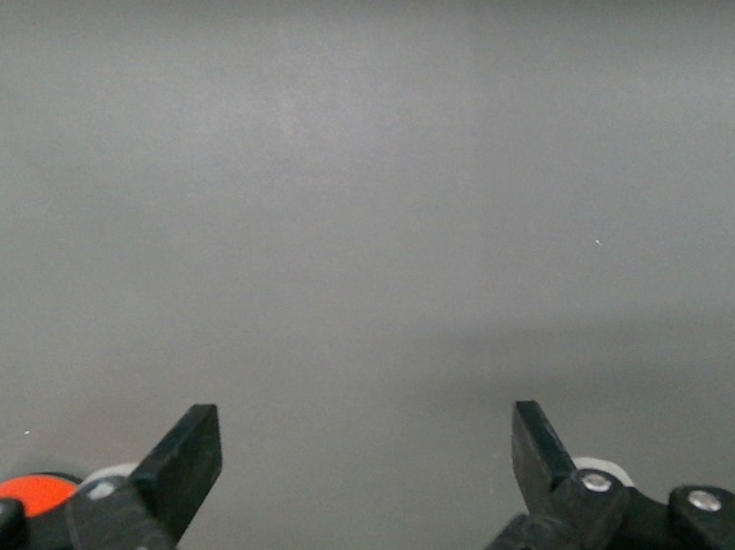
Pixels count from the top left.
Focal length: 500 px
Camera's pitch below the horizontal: 80°
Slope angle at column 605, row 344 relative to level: 0°
